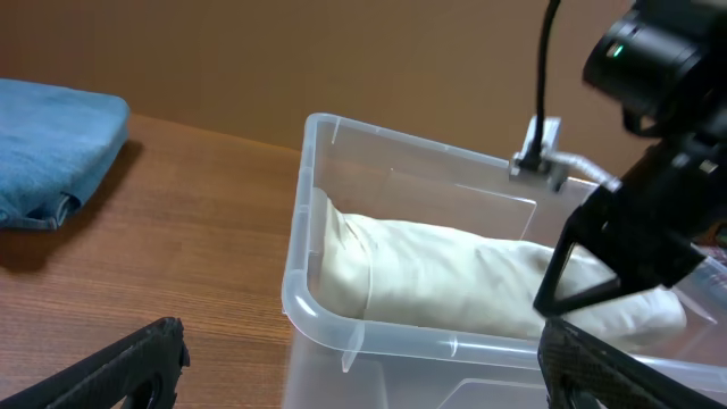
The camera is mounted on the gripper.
- Does the blue cloth seen at column 46, row 149 lie on the left-hand or right-hand side of the gripper?
- Easy: left.
